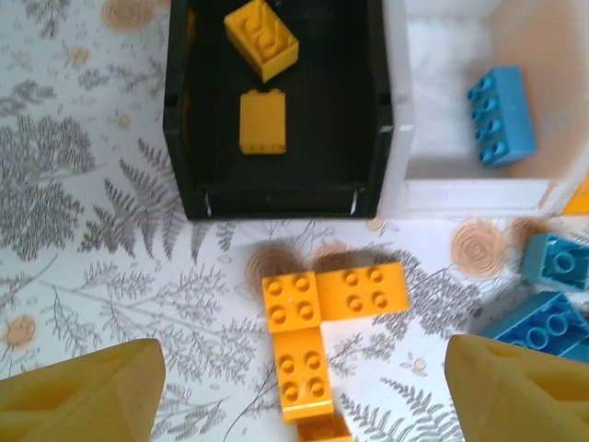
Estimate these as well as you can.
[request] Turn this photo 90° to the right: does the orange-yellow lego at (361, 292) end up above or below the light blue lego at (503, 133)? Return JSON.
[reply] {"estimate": "above"}
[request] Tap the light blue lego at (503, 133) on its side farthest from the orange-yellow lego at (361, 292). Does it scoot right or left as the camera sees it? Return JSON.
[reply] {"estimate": "left"}
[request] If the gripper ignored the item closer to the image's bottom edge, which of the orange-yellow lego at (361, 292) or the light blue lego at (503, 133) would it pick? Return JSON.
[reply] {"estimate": "the light blue lego"}
